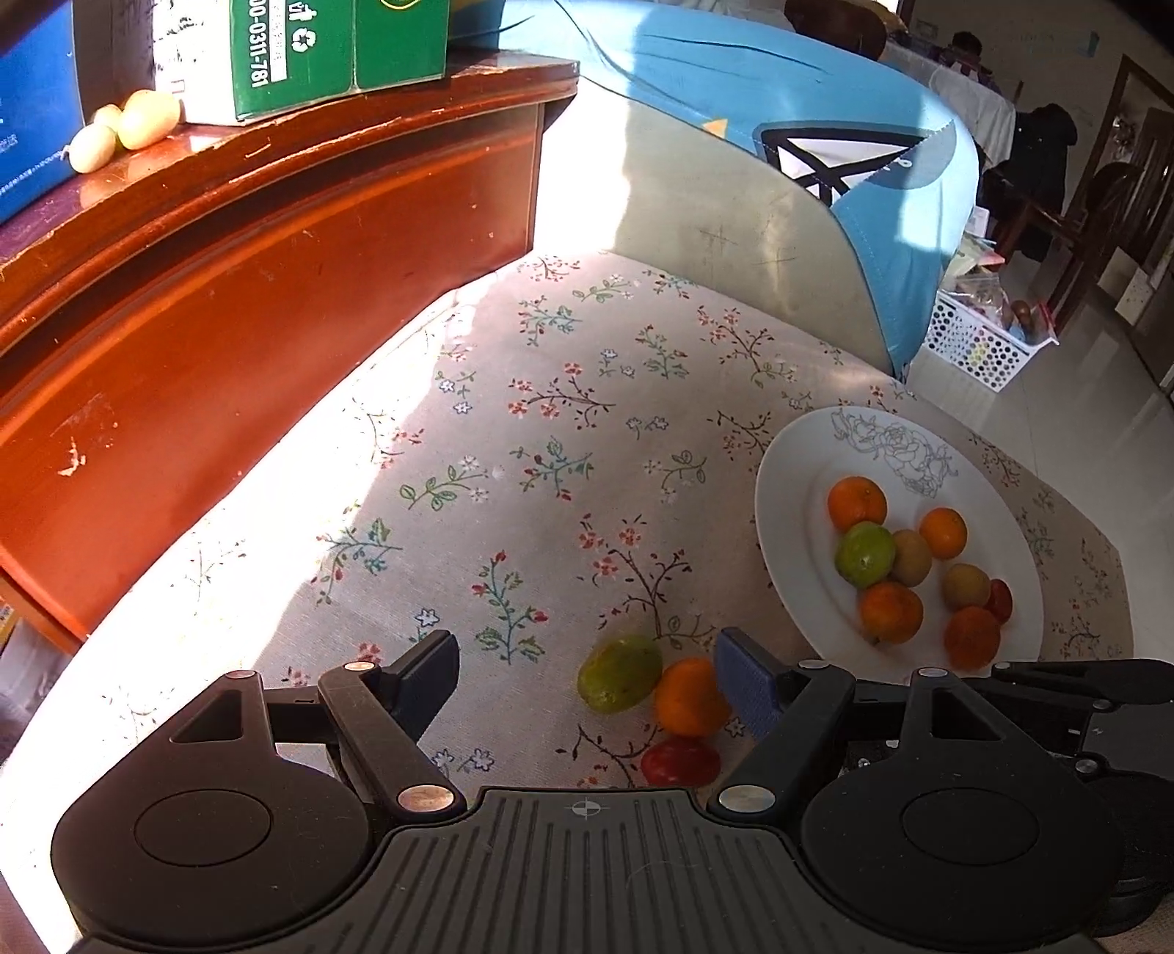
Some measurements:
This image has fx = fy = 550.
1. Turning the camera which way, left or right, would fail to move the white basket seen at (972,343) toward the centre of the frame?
left
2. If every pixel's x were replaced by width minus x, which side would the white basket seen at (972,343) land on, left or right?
left
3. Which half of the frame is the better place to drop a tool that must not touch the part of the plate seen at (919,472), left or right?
left
